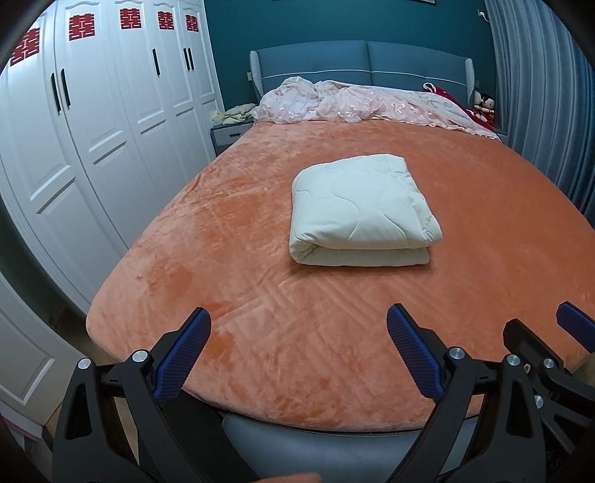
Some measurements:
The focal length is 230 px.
### Distance between the point at (186, 95) and the point at (301, 370) please
Use centimetres. Round it. Leave out the unit.
194

### Which has the larger depth value, the point at (351, 185) or the orange bed cover at (231, 230)?
orange bed cover at (231, 230)

### Not the pixel distance, the real one: how far is the point at (276, 326) from the point at (419, 84)? Use centimetres. Round it. Leave out the unit.
197

### Where along the depth axis is the nightstand at (231, 132), counting from the camera? Use centimetres. Round it. Leave out the unit.
176

